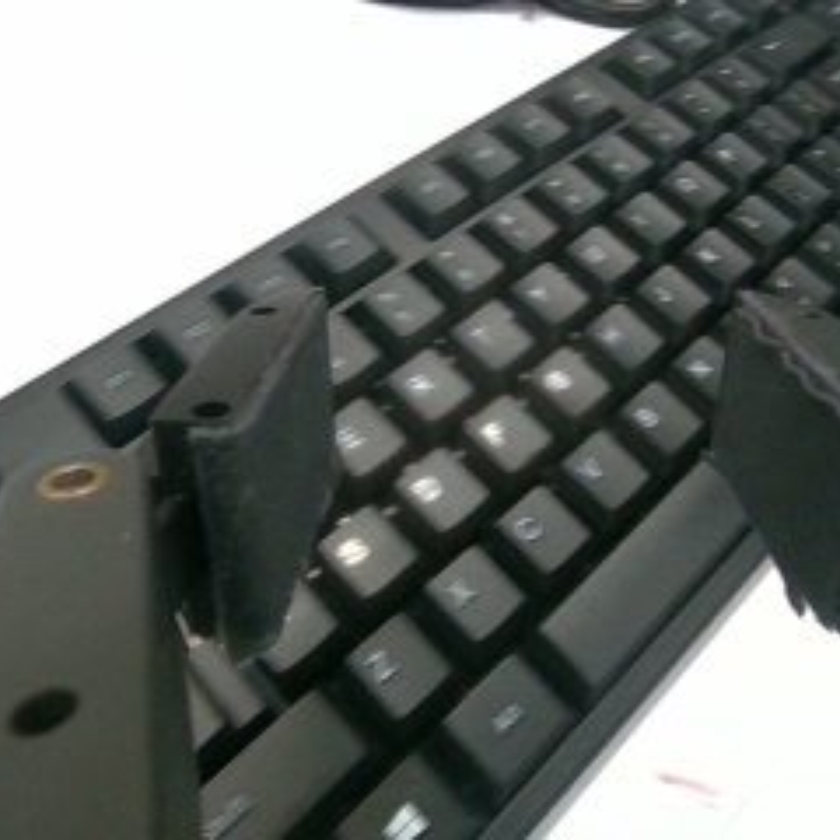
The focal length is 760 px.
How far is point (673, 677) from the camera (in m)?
0.156
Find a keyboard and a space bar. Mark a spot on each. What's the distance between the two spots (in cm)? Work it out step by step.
Keyboard: at (827, 152), depth ≈ 21.1 cm
Space bar: at (603, 624), depth ≈ 14.1 cm
Gap across the image ≈ 13.5 cm
Depth gap = 21.1 - 14.1 = 7.0 cm
Straight-line distance = sqrt(gap across the image^2 + depth gap^2) = sqrt(13.5^2 + 7.0^2) = 15.2 cm
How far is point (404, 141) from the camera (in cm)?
22.4
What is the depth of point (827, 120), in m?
0.220
